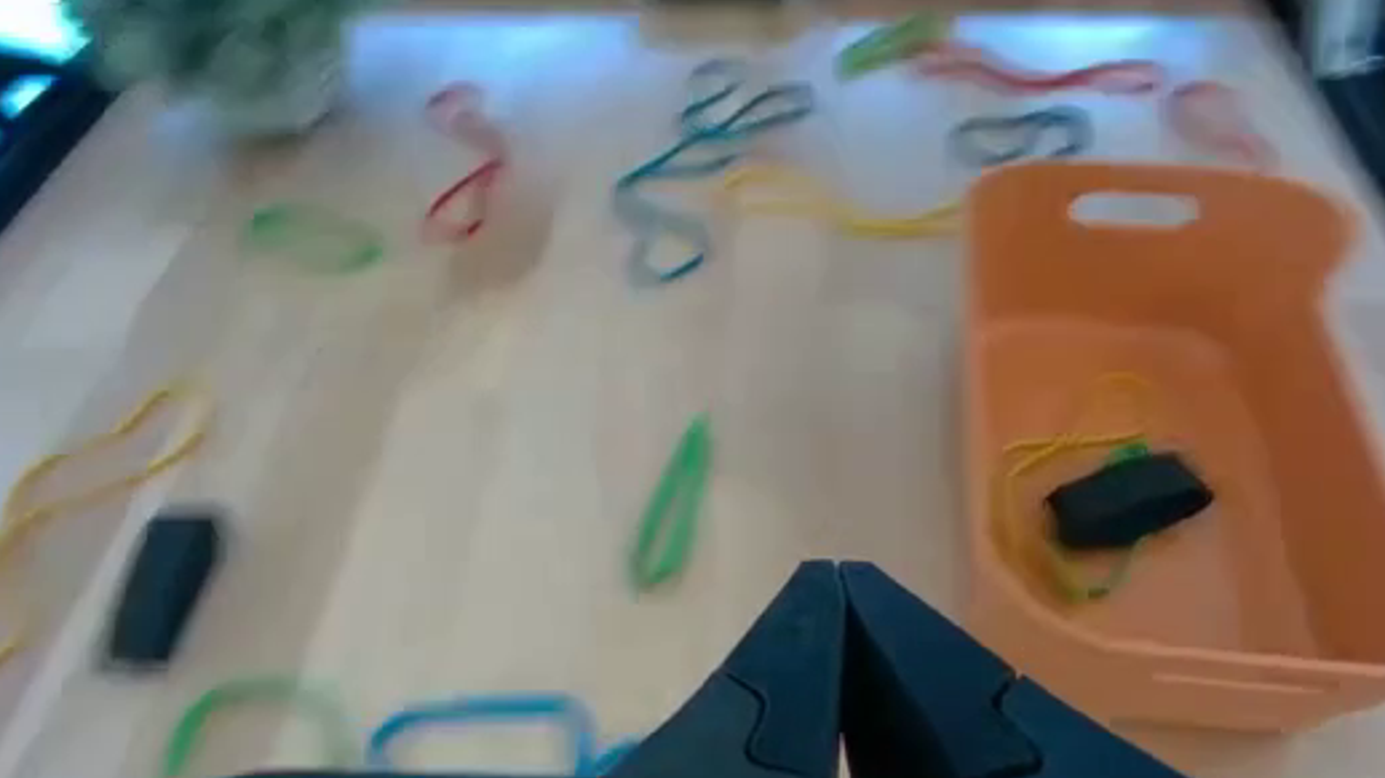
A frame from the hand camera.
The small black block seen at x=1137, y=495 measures 1in across.
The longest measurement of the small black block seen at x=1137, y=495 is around 2in.
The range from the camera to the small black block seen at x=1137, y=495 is 12in.
